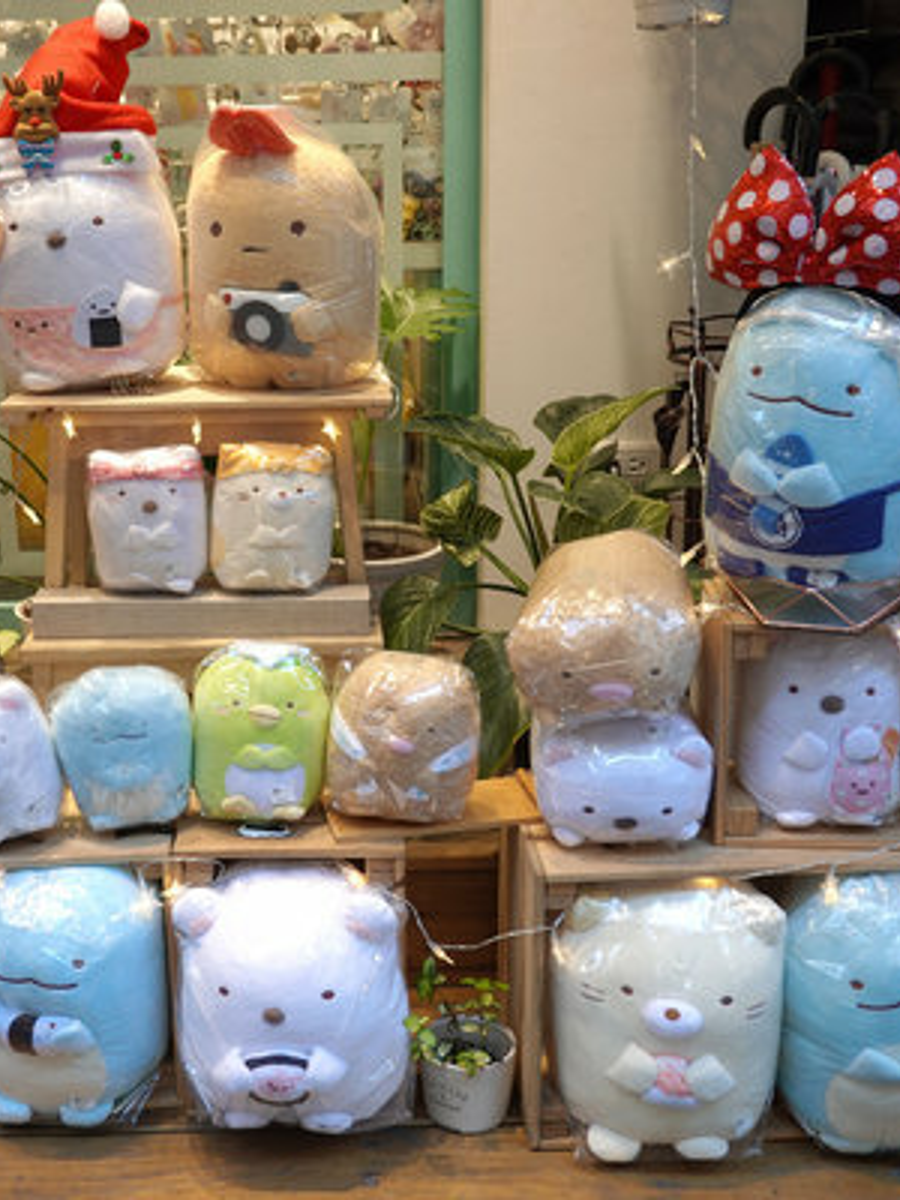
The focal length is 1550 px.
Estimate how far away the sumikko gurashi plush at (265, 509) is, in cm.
203.3
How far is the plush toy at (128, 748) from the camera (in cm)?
174.8
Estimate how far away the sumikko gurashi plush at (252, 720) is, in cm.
175.7
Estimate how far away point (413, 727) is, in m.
1.52
